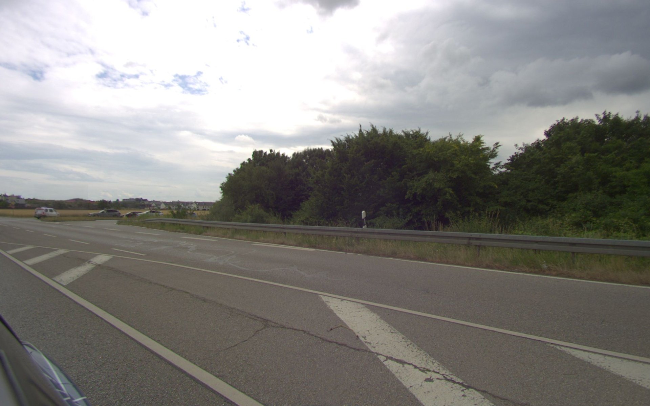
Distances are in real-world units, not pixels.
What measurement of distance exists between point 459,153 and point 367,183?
247 inches

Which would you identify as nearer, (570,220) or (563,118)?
(570,220)

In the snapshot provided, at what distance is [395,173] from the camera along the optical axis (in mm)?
20031

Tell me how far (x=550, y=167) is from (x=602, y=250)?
1110cm

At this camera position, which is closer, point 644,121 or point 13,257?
point 13,257

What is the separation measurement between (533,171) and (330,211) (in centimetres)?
1104

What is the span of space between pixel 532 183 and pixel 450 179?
389 cm

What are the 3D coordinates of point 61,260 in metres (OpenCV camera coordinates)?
(-7.79, 1.71, 10.16)

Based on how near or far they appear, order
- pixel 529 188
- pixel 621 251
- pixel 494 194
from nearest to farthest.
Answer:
pixel 621 251
pixel 529 188
pixel 494 194

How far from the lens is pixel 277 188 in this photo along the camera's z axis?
3104 centimetres

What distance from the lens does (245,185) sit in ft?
95.0

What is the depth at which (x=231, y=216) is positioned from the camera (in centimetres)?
2329

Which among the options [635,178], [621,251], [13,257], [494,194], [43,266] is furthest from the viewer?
[494,194]

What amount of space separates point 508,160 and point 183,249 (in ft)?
56.0

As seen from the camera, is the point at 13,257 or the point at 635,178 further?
the point at 635,178

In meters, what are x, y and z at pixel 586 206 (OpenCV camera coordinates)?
(10.95, 0.17, 13.85)

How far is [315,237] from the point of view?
1280 centimetres

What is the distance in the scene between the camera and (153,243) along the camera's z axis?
15.1m

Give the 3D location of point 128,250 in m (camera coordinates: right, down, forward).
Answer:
(-7.00, 1.73, 12.34)

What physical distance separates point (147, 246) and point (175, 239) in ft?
9.69

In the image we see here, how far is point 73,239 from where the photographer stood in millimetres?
17533

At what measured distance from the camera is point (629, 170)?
1485cm

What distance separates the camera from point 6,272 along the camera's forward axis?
8100 mm
